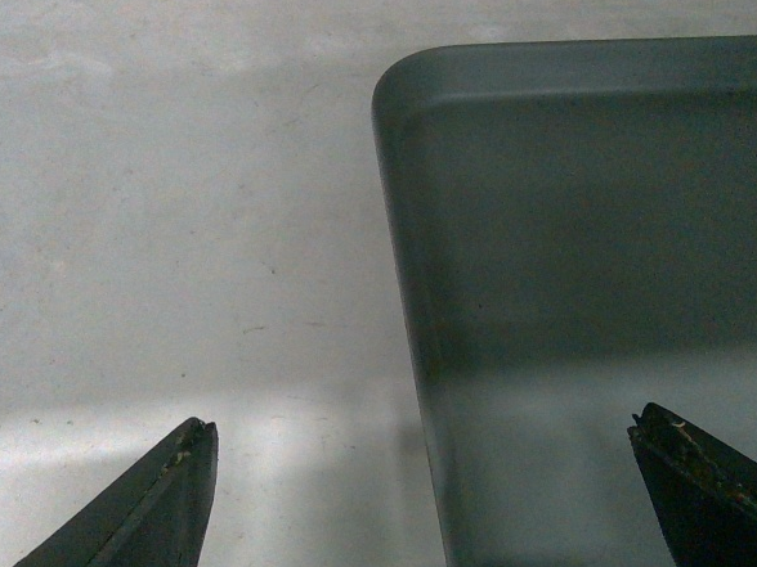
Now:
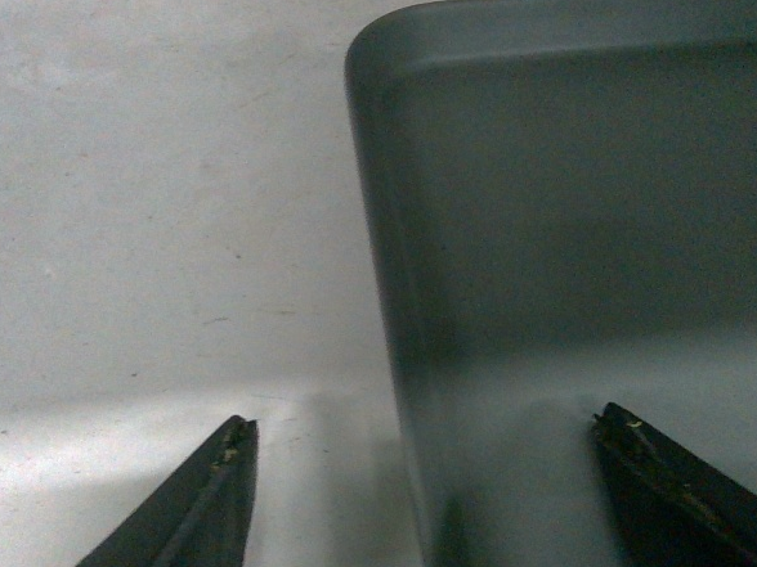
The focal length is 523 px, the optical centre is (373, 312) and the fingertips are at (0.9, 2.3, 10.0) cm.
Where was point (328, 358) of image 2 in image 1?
[360, 367]
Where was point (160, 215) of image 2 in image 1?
[200, 229]
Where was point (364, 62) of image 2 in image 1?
[388, 97]
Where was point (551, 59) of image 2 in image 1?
[556, 100]
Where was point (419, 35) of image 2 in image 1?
[437, 74]
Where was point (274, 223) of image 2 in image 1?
[307, 242]
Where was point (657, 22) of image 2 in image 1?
[655, 69]
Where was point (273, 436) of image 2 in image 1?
[305, 433]
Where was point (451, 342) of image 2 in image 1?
[467, 348]
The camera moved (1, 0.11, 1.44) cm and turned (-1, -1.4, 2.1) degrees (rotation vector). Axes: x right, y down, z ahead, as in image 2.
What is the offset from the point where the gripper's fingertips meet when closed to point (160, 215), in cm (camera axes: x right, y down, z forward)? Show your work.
Same point in image 1: (200, 229)
Lens distortion: small
Without the rotation = (200, 229) rotated by (1, 1.4, -2.1) degrees = (211, 226)
Shift in x = 211 - 160 = 51 px
Pixels from centre = 211 - 373 = -162 px
Depth = (focal length * move right - pixels from centre * move ahead) / shift = (523 * 1 - (-162) * 1.44) / 51 = (523 - (-233.28)) / 51 = 756.28 / 51 = 14.8 cm
Right of the camera = (x - centre x) * depth / focal length = (160 - 373) * 14.8 / 523 = -6.0 cm
Down from the camera = (y - centre y) * depth / focal length = (215 - 312) * 14.8 / 523 = -2.7 cm
Offset = (right, down, depth) - fingertips = (-6.0, -2.7, 14.8) - (0.9, 2.3, 10.0) = (-6.9, -5.0, 4.8) cm
Is that point where the fingertips would close? no
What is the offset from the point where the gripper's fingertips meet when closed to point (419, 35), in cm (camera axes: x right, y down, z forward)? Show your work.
Same point in image 1: (437, 74)
Lens distortion: small
Without the rotation = (437, 74) rotated by (1, 1.4, -2.1) degrees = (442, 60)
Shift in y = 60 - 35 = 25 px
Pixels from centre = 60 - 312 = -252 px
Depth = (focal length * move down - pixels from centre * move ahead) / shift = (523 * 0.11 - (-252) * 1.44) / 25 = (57.53 - (-362.88)) / 25 = 420.41 / 25 = 16.8 cm
Right of the camera = (x - centre x) * depth / focal length = (419 - 373) * 16.8 / 523 = 1.5 cm
Down from the camera = (y - centre y) * depth / focal length = (35 - 312) * 16.8 / 523 = -8.9 cm
Offset = (right, down, depth) - fingertips = (1.5, -8.9, 16.8) - (0.9, 2.3, 10.0) = (0.6, -11.2, 6.8) cm
Is that point where the fingertips would close? no
